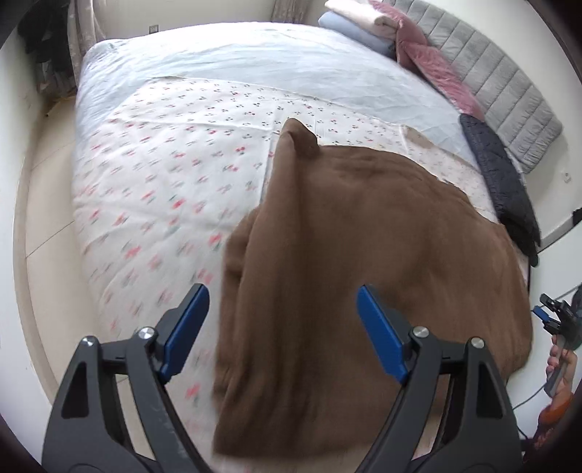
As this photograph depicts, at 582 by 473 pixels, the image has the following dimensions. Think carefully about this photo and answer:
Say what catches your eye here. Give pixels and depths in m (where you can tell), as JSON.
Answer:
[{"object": "grey padded headboard", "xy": [501, 87]}, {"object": "large brown garment", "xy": [363, 247], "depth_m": 0.219}, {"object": "floor", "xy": [43, 233]}]

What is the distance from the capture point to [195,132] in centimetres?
30.7

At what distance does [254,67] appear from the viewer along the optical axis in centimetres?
47.6

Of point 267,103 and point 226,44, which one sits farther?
point 226,44

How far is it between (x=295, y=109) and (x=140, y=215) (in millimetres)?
330

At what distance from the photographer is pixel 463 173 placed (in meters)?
0.458

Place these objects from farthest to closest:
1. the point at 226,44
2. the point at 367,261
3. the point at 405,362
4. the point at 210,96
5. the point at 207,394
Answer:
1. the point at 226,44
2. the point at 210,96
3. the point at 367,261
4. the point at 207,394
5. the point at 405,362

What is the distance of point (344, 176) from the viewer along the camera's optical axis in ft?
0.871

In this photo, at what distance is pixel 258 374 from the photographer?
0.130 meters

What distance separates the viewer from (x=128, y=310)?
0.550ft

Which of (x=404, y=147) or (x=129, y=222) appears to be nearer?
(x=129, y=222)

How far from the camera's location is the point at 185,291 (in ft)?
0.638

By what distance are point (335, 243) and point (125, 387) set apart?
0.830 feet

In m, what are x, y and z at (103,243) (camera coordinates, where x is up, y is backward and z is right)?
(-0.015, -0.191, -0.202)

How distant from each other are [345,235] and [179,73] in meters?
0.537

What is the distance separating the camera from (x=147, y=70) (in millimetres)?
406

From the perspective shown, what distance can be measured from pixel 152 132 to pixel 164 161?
0.081 m

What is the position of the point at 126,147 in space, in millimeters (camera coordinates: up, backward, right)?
(127, -266, -242)
